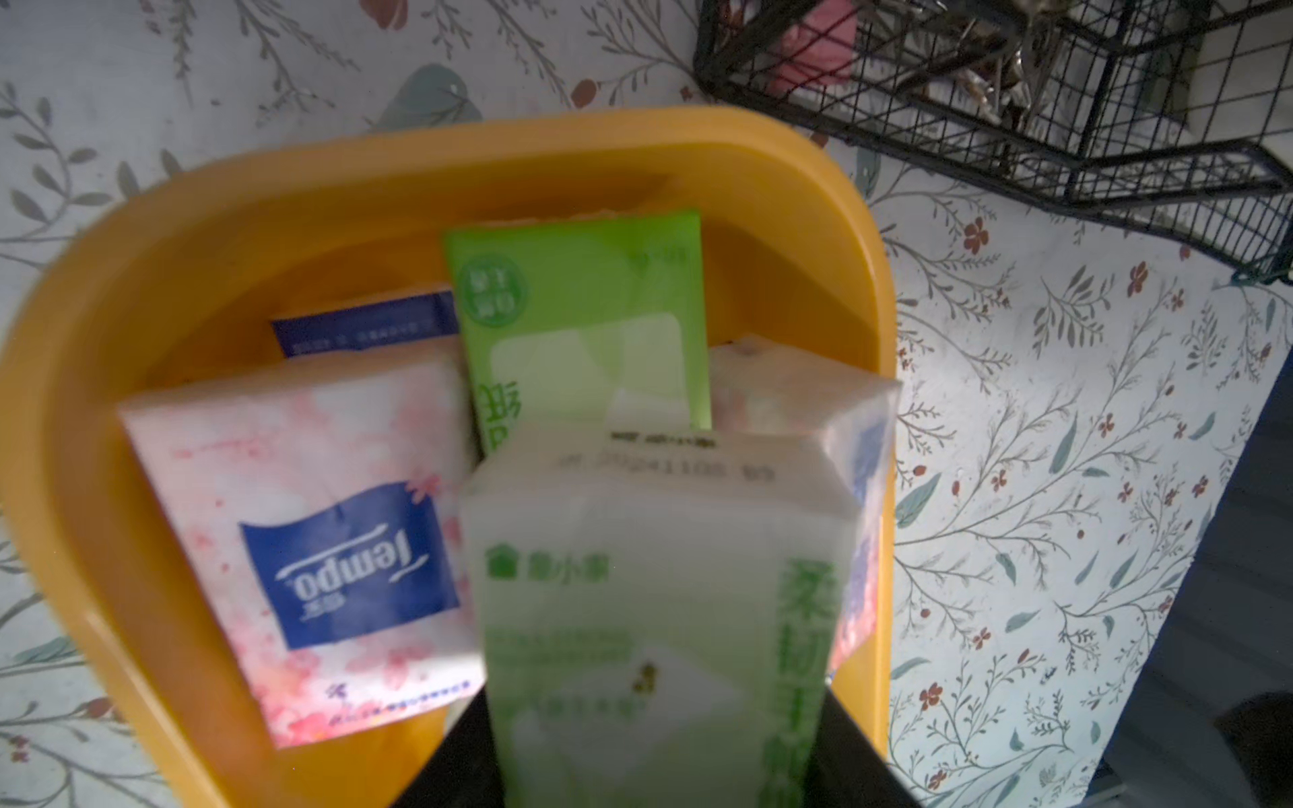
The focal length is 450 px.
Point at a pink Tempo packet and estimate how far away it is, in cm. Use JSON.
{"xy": [315, 546], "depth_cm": 8.2}
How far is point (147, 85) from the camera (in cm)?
10.4
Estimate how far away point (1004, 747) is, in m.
0.32
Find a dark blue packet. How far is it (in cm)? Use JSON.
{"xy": [363, 325], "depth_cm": 10.1}
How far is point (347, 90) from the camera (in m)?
0.12
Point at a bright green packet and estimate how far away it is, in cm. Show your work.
Pixel: (580, 315)
Opposite edges: (464, 342), (705, 322)
Size in pixels = √((705 - 464)² + (342 - 322)²) = 242 px
True size ≈ 4.8 cm
Distance = focal length × true size / size in pixels = 450 × 4.8 / 242 = 8.9 cm
